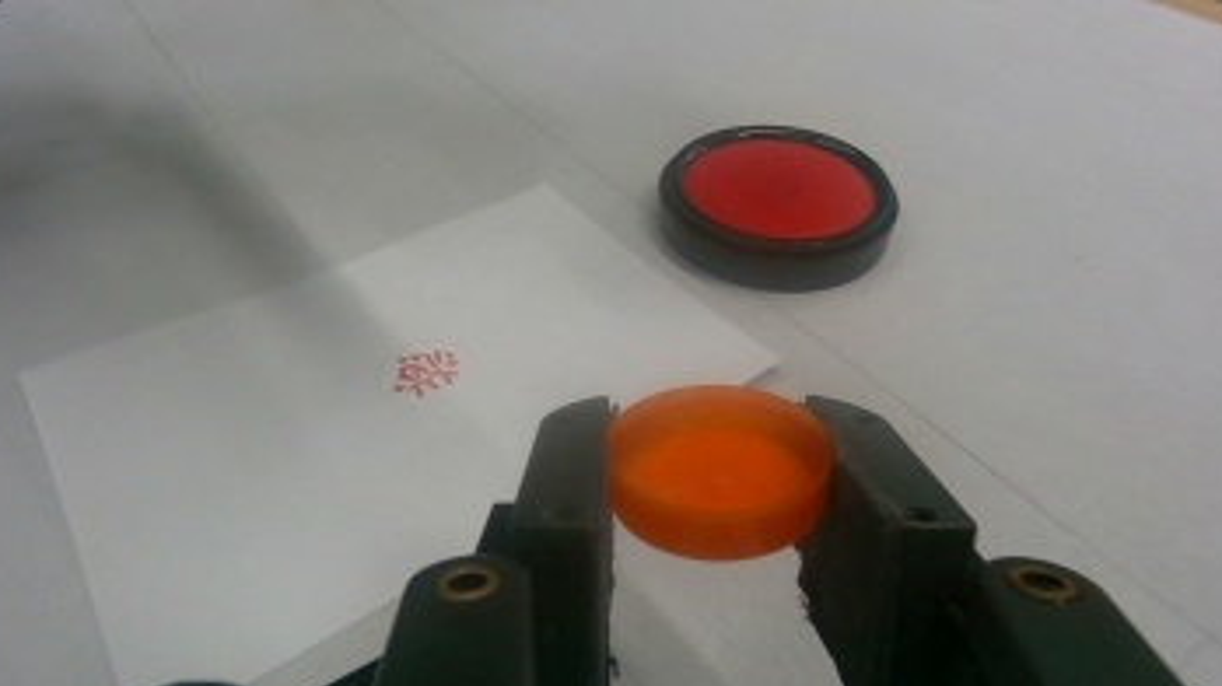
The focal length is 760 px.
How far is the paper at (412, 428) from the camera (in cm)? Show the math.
True size ≈ 15.0 cm
Endpoints: (79, 547), (719, 319)
Size in the image = √((719 - 79)² + (547 - 319)²) = 679 px
Depth = focal length · true size / size in the image = 760 · 15.0 / 679 = 16.8 cm
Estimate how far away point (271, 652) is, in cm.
13.7
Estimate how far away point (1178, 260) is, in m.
0.22
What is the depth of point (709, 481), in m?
0.08
